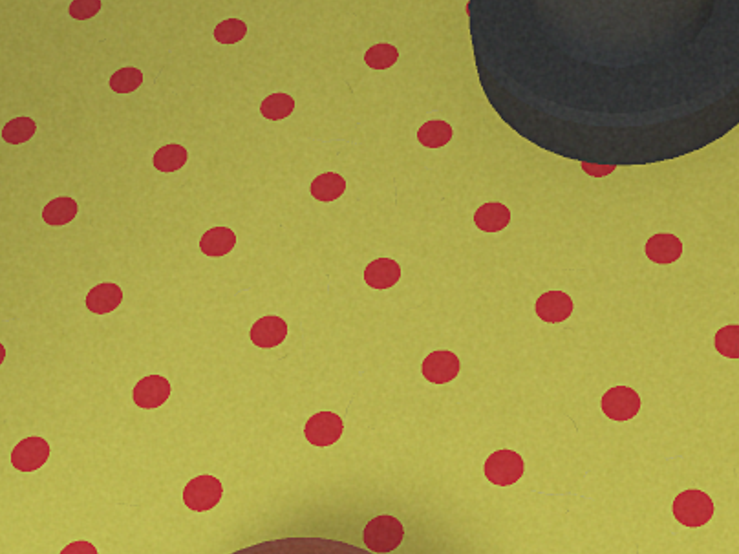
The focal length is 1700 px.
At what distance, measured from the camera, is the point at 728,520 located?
0.627m

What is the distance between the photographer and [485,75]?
2.391ft

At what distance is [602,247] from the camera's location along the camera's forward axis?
700 mm

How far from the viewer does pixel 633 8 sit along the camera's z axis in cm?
67.4
